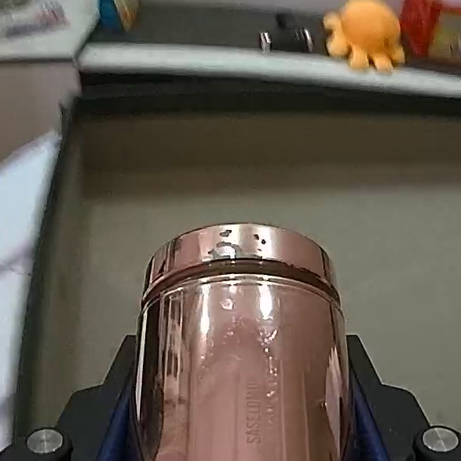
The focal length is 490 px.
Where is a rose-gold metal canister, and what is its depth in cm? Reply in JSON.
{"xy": [241, 374], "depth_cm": 8.0}
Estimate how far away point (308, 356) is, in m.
0.085
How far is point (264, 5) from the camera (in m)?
1.245
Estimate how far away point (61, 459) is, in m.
0.070
